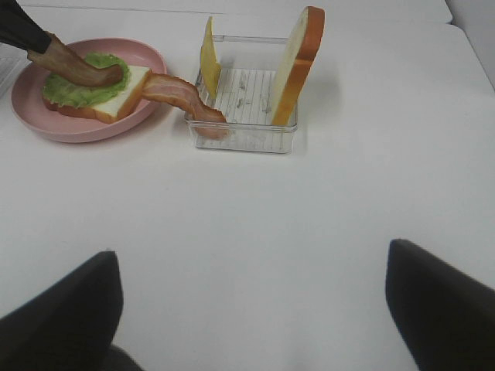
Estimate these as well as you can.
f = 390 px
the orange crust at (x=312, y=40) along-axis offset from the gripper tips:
32 cm
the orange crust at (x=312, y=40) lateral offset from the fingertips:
right: 7 cm
